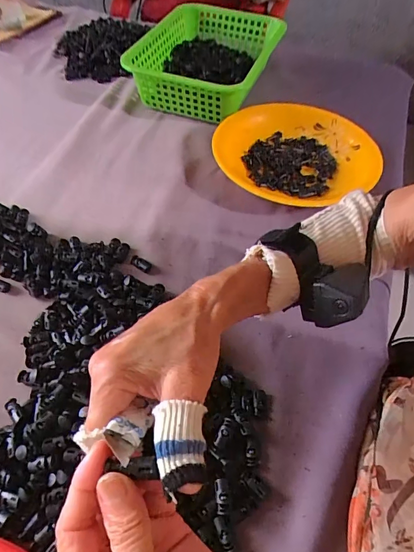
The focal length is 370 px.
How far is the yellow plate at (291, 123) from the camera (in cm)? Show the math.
Opposite edges: (212, 154), (382, 154)
Physical span: about 25.9 cm
Span in pixels = 382 - 212 = 170 px
Distance from the camera = focal length * physical span / span in pixels = 370 * 25.9 / 170 = 56.4 cm
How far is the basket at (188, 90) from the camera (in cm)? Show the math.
Opposite edges: (120, 63), (267, 63)
Physical span: about 27.5 cm
Span in pixels = 267 - 120 = 147 px
Distance from the camera = focal length * physical span / span in pixels = 370 * 27.5 / 147 = 69.2 cm
